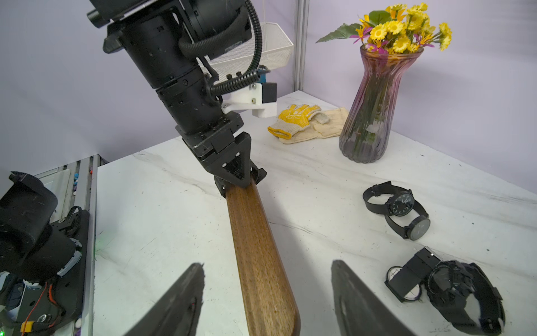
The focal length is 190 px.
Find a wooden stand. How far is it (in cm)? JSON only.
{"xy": [273, 317], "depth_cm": 16.3}
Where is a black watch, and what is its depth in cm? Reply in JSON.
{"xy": [412, 232], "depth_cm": 28.9}
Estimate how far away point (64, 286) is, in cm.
27.7
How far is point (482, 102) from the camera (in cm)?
37.8
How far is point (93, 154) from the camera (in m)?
0.531
